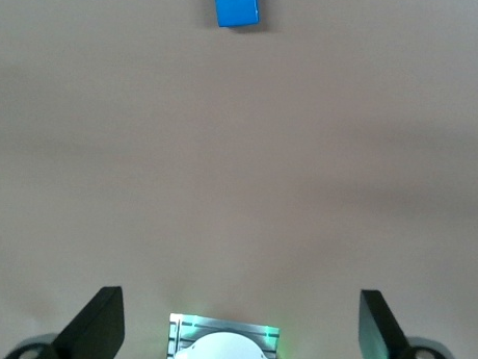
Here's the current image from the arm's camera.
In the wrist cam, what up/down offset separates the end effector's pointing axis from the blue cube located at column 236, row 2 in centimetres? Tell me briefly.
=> Nudge it 20.2 centimeters up.
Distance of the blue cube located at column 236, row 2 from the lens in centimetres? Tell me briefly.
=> The camera is 48.5 centimeters from the blue cube located at column 236, row 2.
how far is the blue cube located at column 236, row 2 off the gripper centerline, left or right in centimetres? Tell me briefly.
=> Should be 3.0 centimeters left.
